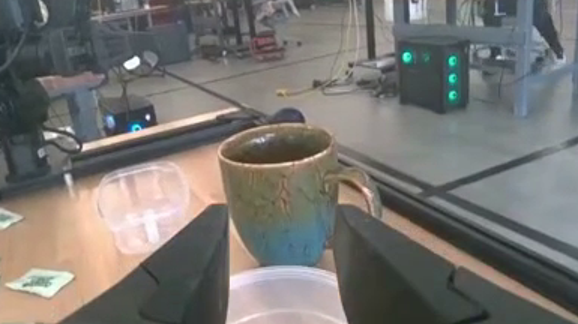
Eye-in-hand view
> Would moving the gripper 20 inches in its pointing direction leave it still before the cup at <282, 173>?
No.
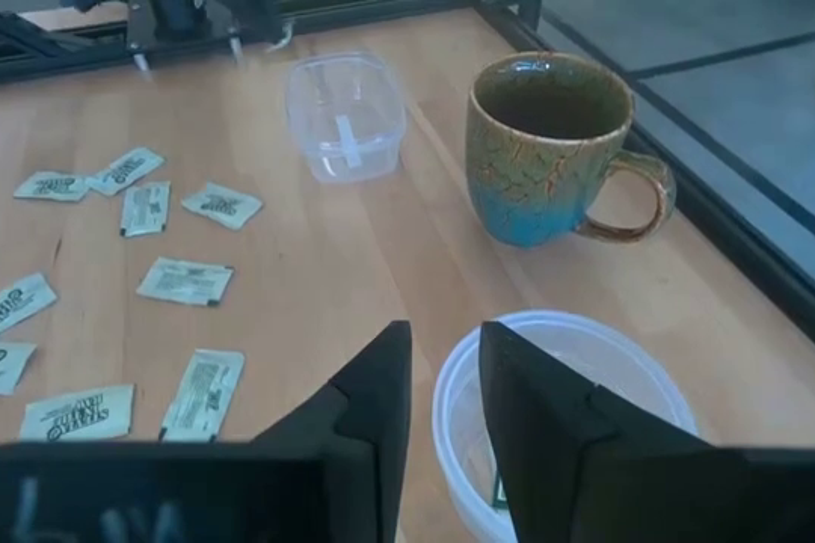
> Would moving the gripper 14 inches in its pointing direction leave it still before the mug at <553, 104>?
No.
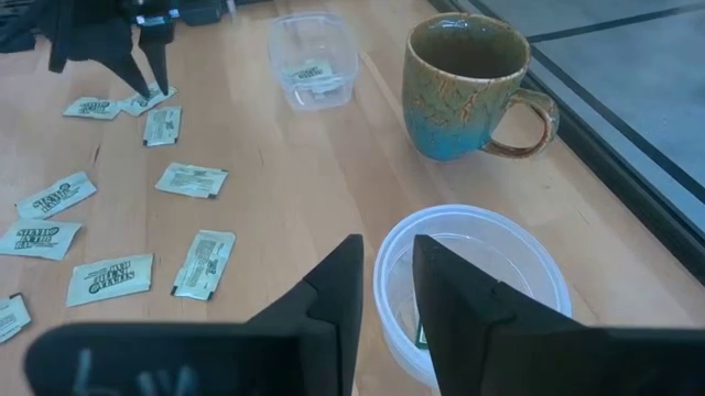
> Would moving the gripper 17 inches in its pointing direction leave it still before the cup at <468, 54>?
No.
